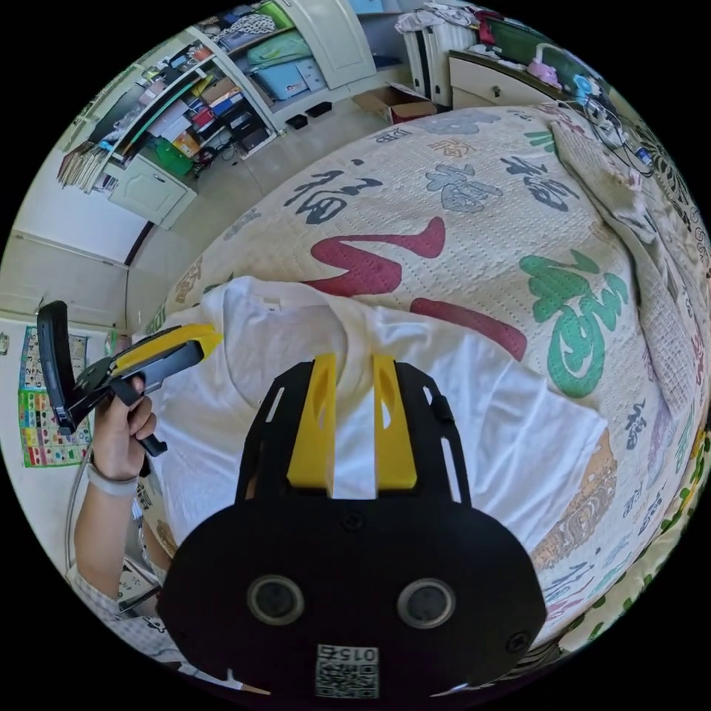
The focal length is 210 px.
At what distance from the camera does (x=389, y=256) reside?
0.173 meters

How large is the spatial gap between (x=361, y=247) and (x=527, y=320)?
161 millimetres

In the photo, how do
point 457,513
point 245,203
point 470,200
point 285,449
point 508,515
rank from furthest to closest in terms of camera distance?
point 245,203 → point 470,200 → point 508,515 → point 285,449 → point 457,513

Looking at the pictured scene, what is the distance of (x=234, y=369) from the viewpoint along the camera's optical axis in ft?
0.681

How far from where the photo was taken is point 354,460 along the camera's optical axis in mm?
160

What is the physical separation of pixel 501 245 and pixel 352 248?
14.4 centimetres

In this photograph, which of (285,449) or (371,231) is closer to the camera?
(285,449)

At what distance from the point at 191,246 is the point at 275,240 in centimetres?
129.2

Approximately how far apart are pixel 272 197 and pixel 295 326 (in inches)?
8.57

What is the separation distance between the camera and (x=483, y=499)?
13.9cm

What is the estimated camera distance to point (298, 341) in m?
0.189

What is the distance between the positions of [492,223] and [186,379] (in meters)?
0.411

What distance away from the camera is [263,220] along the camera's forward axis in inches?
8.95

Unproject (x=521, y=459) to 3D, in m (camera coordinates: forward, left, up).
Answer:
(0.133, -0.148, -0.088)

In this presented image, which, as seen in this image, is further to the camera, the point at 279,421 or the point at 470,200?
the point at 470,200

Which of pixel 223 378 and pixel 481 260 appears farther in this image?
pixel 223 378

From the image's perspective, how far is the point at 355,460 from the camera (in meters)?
0.160

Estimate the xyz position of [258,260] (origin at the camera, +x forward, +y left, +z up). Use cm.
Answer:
(21.4, 11.1, 11.6)

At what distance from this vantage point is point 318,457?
0.064 m

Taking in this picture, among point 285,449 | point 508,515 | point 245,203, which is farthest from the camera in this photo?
point 245,203

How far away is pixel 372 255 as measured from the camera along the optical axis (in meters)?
0.177

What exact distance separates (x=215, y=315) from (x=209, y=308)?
1.7 centimetres

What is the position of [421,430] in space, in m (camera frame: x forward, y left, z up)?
(0.072, -0.025, -0.027)
